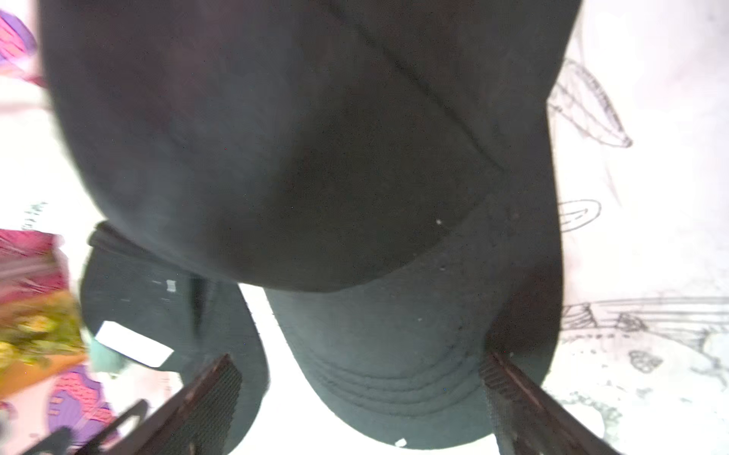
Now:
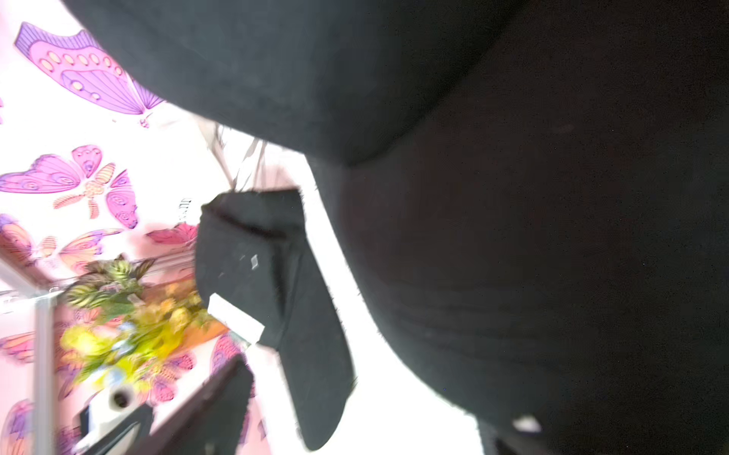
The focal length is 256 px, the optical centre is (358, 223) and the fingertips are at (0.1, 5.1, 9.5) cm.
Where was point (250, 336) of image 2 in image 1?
[152, 361]
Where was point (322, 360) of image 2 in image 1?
[240, 370]
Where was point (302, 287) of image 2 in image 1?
[220, 306]
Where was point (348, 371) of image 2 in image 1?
[264, 375]
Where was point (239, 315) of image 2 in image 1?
[142, 341]
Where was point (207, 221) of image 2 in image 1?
[105, 242]
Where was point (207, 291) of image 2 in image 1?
[98, 318]
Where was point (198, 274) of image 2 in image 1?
[87, 301]
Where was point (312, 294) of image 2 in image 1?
[230, 312]
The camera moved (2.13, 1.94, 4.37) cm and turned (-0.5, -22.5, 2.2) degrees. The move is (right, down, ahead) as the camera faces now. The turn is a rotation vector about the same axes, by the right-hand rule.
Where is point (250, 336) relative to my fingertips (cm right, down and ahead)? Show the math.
In image 1: (152, 361)
Lens distortion: small
With the camera's turn undone = (152, 361) rotated by (0.5, 22.5, -2.2) degrees = (288, 338)
Shift in x = 288 − 250 = 38 px
Pixels from centre = 288 − 358 = -70 px
Depth = (focal length × move right − pixels from centre × move ahead) ÷ shift = (256 × 2.13 − (-70) × 4.37) ÷ 38 = (545.28 − (-305.9)) ÷ 38 = 851.18 ÷ 38 = 22.4 cm
Right of the camera ≈ -9.4 cm
Down from the camera ≈ 9.2 cm
From the fingertips = (right, down, depth) − fingertips = (-9.4, 9.2, 22.4) − (0.1, 5.1, 9.5) = (-9.5, 4.1, 12.9) cm
Between the fingers? no
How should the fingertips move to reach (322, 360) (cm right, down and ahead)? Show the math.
In image 1: (240, 370)
Lens distortion: small
With the camera's turn undone = (240, 370) rotated by (0.5, 22.5, -2.2) degrees = (353, 357)
Shift in x = 353 − 322 = 31 px
Pixels from centre = 353 − 358 = -5 px
Depth = (focal length × move right − pixels from centre × move ahead) ÷ shift = (256 × 2.13 − (-5) × 4.37) ÷ 31 = (545.28 − (-21.85)) ÷ 31 = 567.13 ÷ 31 = 18.3 cm
Right of the camera ≈ -2.5 cm
Down from the camera ≈ 9.2 cm
From the fingertips = (right, down, depth) − fingertips = (-2.5, 9.2, 18.3) − (0.1, 5.1, 9.5) = (-2.6, 4.1, 8.8) cm
Between the fingers? no
